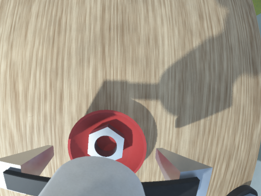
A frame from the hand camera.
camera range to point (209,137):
20.9 centimeters
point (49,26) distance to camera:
19.0 centimeters
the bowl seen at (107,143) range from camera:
19.6 centimeters
